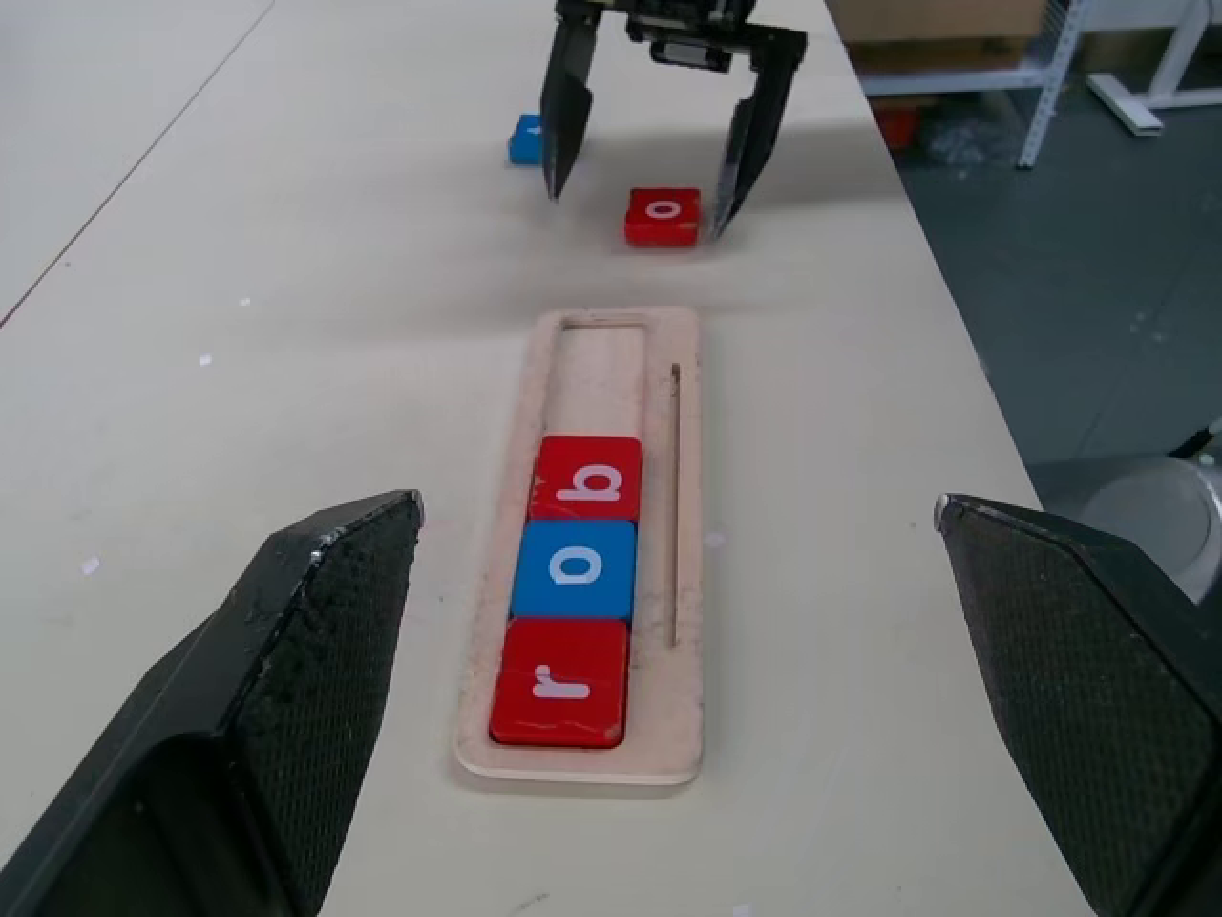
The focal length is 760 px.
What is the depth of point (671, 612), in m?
0.193
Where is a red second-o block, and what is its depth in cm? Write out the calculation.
Pixel: (663, 214)
Edge pixels: (627, 216), (699, 216)
Size in the image = 699 - 627 = 72 px
True size ≈ 2.9 cm
Depth = focal length × true size / size in the image = 760 × 2.9 / 72 = 30.6 cm
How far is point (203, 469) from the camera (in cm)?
23.2
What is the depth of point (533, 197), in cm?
33.0
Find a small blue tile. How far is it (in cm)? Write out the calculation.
Pixel: (575, 564)
Edge pixels: (517, 567), (633, 570)
Size in the image = √((633 - 517)² + (570 - 567)²) = 116 px
True size ≈ 3.1 cm
Depth = focal length × true size / size in the image = 760 × 3.1 / 116 = 20.3 cm
